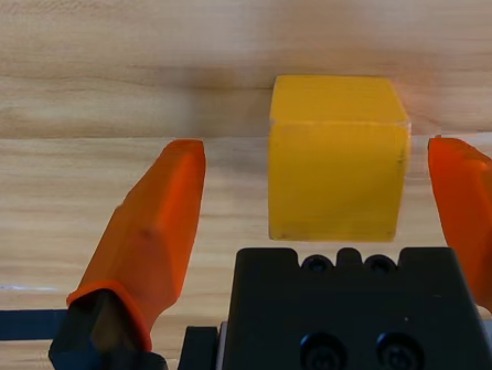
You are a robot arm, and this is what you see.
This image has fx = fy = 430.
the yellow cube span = 2.1 inches
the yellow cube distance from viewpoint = 4.6 inches
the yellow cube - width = 1.5 inches
